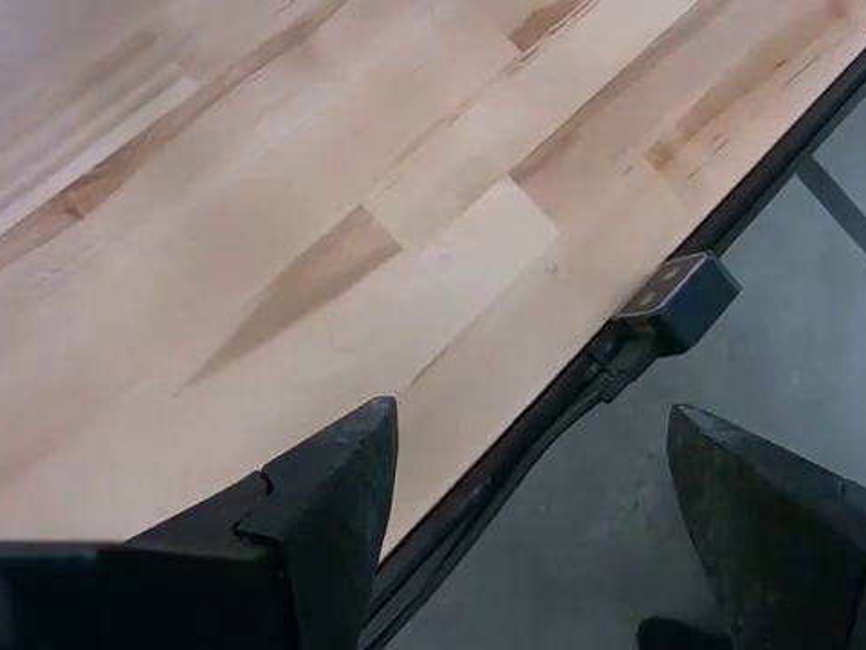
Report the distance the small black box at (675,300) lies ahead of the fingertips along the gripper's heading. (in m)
0.160
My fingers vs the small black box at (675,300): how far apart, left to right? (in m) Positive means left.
-0.075
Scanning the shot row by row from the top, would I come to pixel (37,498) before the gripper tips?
no
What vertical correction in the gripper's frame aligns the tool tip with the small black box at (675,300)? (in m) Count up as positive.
-0.023
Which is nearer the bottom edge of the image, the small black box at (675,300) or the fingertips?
the fingertips
